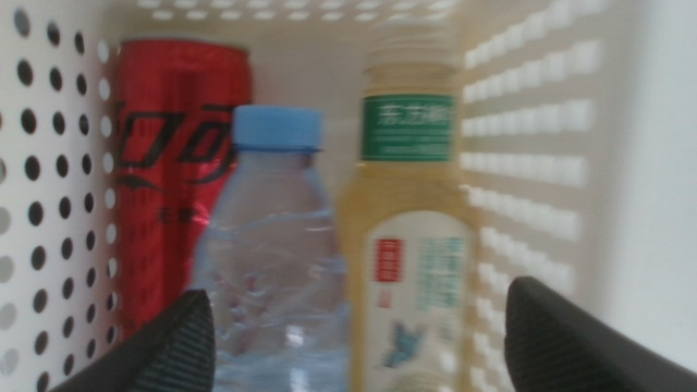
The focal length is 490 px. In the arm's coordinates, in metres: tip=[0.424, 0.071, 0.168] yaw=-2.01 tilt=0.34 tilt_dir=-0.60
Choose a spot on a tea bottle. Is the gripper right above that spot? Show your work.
Tea bottle: pixel (410, 240)
Going straight down, the gripper lands at: (349, 269)
Error right in the image ~ 0.025 m
Error up in the image ~ 0.011 m
Image right, in the arm's axes = (cos(yaw), sin(yaw)) = (cos(-2.01), sin(-2.01)) = (-0.425, -0.905)
Image up, in the arm's axes = (-sin(yaw), cos(yaw)) = (0.905, -0.425)
Move = error right * image right + error up * image up = 0.025 * (-0.425, -0.905) + 0.011 * (0.905, -0.425) = (-0.001, -0.027) m
Goal = tip + move = (0.424, 0.071) + (-0.001, -0.027) = (0.423, 0.044) m
Distance to move = sqrt((-0.001)**2 + (-0.027)**2) = 0.027 m
Lined up (within 0.02 m)? 0.027 >= 0.02, so no
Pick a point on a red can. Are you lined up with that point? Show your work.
Red can: pixel (180, 152)
Going straight down, the gripper lands at: (349, 269)
Error right in the image ~ -0.069 m
Error up in the image ~ 0.049 m
Image right, in the arm's axes = (cos(yaw), sin(yaw)) = (cos(-2.01), sin(-2.01)) = (-0.425, -0.905)
Image up, in the arm's axes = (-sin(yaw), cos(yaw)) = (0.905, -0.425)
Move = error right * image right + error up * image up = -0.069 * (-0.425, -0.905) + 0.049 * (0.905, -0.425) = (0.074, 0.042) m
Goal = tip + move = (0.424, 0.071) + (0.074, 0.042) = (0.498, 0.113) m
Distance to move = sqrt(0.074**2 + 0.042**2) = 0.085 m
Lined up (within 0.02 m)? 0.085 >= 0.02, so no
